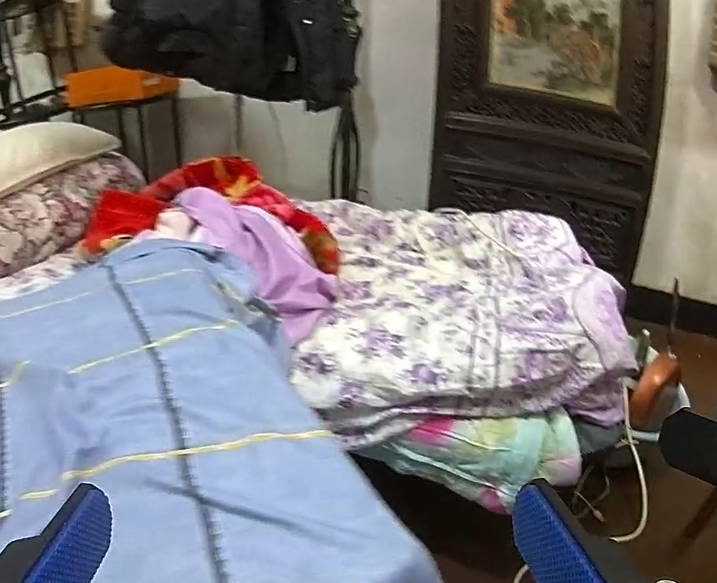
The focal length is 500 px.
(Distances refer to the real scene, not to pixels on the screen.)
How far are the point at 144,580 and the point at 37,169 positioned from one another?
1236 millimetres

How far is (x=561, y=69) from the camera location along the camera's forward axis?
1.107 m

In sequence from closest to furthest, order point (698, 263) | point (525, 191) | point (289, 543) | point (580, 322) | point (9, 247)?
point (289, 543) → point (580, 322) → point (9, 247) → point (525, 191) → point (698, 263)

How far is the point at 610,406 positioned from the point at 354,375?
0.357 m

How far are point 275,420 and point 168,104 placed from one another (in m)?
1.640

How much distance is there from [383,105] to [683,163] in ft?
3.204

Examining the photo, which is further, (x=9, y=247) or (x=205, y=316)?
(x=9, y=247)

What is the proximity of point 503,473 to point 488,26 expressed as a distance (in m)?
1.062

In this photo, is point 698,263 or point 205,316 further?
point 698,263

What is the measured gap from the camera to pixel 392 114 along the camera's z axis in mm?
1512

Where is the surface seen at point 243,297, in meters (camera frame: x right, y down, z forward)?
(-0.148, 0.007, 0.632)

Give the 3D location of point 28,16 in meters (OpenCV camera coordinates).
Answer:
(-1.353, -1.238, 1.544)

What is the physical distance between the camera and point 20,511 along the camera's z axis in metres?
0.232

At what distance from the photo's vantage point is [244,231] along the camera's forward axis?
0.803 metres

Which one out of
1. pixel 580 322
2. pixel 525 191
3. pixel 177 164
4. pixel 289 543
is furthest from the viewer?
pixel 177 164

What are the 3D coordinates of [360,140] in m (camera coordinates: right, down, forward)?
(0.012, -0.495, 1.574)

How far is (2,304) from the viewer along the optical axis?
1.593ft

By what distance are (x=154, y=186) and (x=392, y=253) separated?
0.625 m

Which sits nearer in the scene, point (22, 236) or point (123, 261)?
point (123, 261)

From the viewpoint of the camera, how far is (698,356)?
1.363 metres

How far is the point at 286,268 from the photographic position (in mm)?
769

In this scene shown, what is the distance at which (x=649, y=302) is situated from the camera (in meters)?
1.495

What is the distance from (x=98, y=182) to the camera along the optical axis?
1.263m
